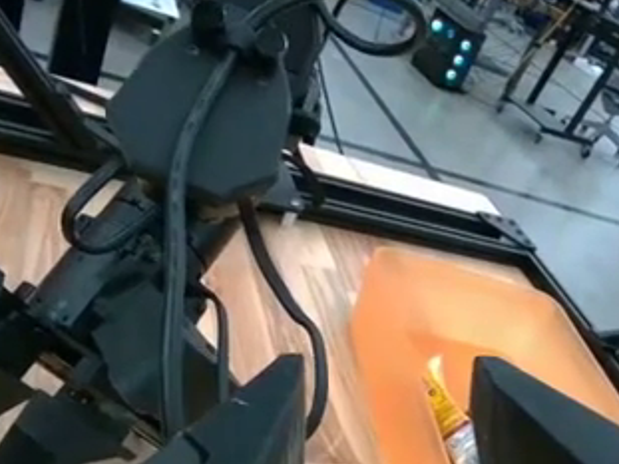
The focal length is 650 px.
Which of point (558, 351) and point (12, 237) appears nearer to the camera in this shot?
point (12, 237)

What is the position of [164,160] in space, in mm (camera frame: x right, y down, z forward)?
(-61, -30, 277)

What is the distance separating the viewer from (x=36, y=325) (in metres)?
0.278

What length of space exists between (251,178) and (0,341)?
0.401ft

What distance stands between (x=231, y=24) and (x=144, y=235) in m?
0.102

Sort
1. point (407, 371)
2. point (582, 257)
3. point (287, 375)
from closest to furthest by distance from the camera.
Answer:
point (287, 375), point (407, 371), point (582, 257)

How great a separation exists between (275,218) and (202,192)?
1.146 ft

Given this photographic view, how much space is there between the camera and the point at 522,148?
4550 mm

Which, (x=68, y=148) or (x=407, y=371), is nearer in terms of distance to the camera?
(x=407, y=371)

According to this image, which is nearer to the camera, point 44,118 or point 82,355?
point 82,355

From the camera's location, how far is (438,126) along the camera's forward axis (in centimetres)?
417.0

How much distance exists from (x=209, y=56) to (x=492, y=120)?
15.782 feet

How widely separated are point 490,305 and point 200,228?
34.9 centimetres

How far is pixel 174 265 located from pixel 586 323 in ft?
1.723

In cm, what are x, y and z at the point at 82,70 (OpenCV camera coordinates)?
(-32.1, -22.7, 93.9)

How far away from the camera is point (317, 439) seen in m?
0.411

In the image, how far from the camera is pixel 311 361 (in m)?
0.473

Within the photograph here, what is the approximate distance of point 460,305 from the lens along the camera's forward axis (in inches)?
22.14

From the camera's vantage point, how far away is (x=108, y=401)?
293 millimetres

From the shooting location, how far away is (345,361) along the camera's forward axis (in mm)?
488

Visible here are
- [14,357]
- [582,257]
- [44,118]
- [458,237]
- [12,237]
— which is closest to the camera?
[14,357]

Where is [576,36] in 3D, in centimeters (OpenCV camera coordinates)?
(199.2, -145.0, 482.9)

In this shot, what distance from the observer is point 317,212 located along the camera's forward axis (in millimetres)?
648
